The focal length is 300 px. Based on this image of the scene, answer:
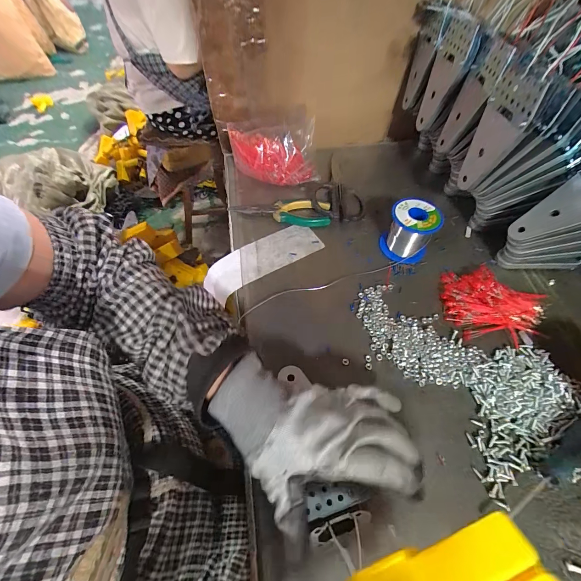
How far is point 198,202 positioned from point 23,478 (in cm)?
174.1

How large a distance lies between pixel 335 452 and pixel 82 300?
0.844 feet

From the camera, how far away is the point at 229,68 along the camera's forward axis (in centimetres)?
50.2

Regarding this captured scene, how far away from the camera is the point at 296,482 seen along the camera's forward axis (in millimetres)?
223

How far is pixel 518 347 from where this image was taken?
35.6 cm

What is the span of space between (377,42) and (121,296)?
503mm

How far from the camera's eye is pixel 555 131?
31.6 centimetres

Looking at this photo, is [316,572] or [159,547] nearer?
[316,572]

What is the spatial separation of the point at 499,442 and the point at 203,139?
113.0cm

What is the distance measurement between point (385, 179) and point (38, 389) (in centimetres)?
61.4

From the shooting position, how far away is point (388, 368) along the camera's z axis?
0.34 meters

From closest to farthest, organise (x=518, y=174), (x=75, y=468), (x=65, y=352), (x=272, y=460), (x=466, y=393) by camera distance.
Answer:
(x=75, y=468), (x=65, y=352), (x=272, y=460), (x=466, y=393), (x=518, y=174)

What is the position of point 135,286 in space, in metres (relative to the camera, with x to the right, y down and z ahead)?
(-0.148, -0.004, 0.285)

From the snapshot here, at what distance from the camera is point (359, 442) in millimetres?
227

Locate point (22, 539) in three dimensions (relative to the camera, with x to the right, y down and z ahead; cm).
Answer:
(-11.8, 10.9, 13.1)

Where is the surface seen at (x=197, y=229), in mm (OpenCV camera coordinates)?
(-508, -335, 1629)

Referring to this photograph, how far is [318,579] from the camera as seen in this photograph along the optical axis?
238mm

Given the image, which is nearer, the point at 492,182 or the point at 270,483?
the point at 270,483

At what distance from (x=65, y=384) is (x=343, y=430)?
194mm

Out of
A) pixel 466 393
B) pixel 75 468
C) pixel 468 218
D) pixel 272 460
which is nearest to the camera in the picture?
pixel 75 468

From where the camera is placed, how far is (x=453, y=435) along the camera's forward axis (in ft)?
1.00

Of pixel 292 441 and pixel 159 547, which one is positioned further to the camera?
pixel 159 547

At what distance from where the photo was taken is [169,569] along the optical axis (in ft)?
0.93
